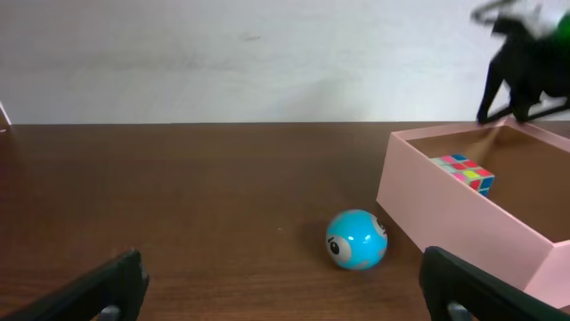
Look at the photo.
Input: If something were placed exactly halfway between the blue ball and the multicoloured puzzle cube at pixel (x=464, y=168), would it appear to the left of the blue ball?
Output: No
Input: Reading this photo right to left, which comes first, the blue ball or the multicoloured puzzle cube at pixel (x=464, y=168)?
Output: The multicoloured puzzle cube
